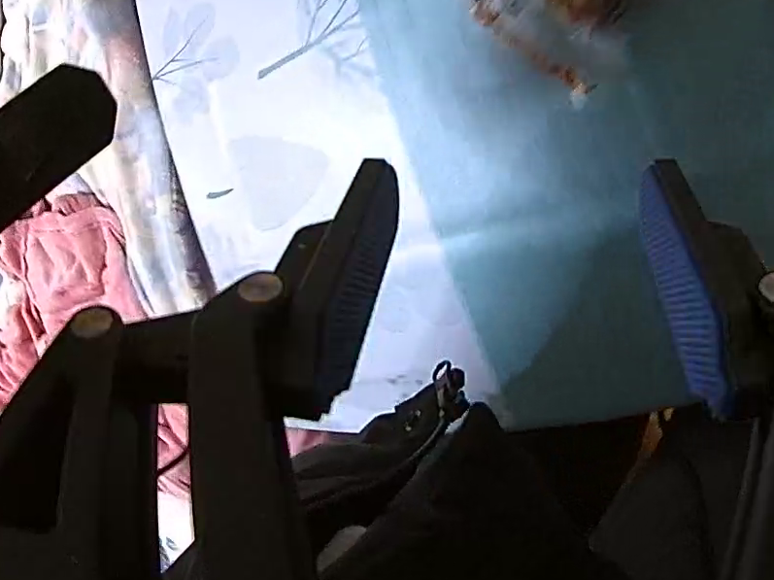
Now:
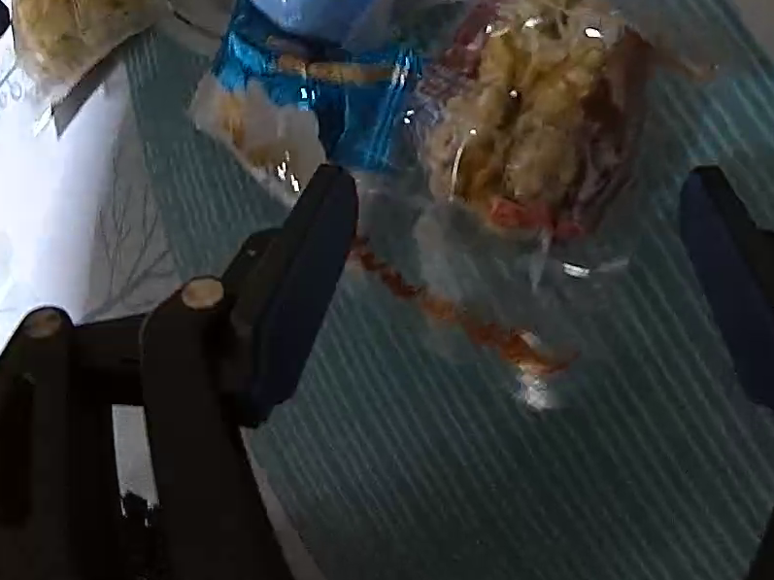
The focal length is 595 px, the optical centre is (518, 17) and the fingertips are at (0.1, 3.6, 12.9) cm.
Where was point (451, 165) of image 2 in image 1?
out of view
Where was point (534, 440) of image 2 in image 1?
[571, 130]
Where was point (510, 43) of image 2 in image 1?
out of view
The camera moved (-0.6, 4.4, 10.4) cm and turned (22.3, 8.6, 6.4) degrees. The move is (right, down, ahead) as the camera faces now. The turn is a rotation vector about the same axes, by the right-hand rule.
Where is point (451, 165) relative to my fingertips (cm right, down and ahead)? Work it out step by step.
In image 1: out of view, so can't triangulate
Estimated depth: about 11.4 cm
Right of the camera = (x - centre x) * depth / focal length = (451 - 518) * 11.4 / 595 = -1.3 cm
Down from the camera = (y - centre y) * depth / focal length = (165 - 17) * 11.4 / 595 = 2.8 cm
From the fingertips = (right, down, depth) - fingertips = (-1.3, 2.8, 11.4) - (0.1, 3.6, 12.9) = (-1.4, -0.8, -1.5) cm
Would the fingertips close on that exact spot? maybe
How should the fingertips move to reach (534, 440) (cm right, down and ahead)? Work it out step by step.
In image 1: (571, 130)
Lens distortion: too large to triangulate
Estimated depth: about 11.1 cm
Right of the camera: about 0.4 cm
Down from the camera: about 9.7 cm
From the fingertips = (right, down, depth) - fingertips = (0.4, 9.7, 11.1) - (0.1, 3.6, 12.9) = (0.3, 6.1, -1.8) cm
Would the fingertips close on that exact spot? no
